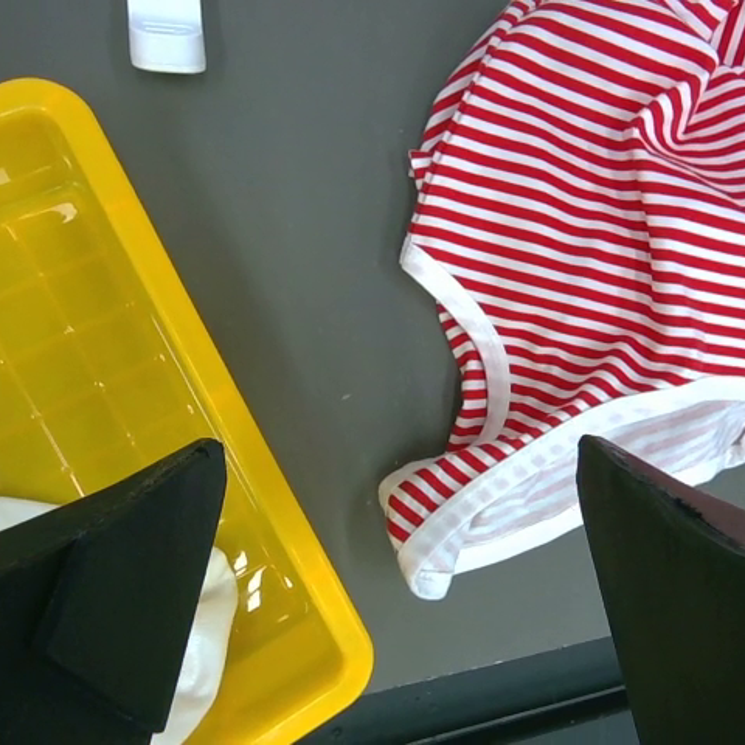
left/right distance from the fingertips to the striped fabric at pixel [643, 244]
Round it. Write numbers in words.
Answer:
Eleven centimetres right.
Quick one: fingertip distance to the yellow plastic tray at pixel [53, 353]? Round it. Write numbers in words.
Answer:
Eighteen centimetres.
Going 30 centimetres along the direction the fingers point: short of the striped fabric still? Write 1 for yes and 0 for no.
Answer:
0
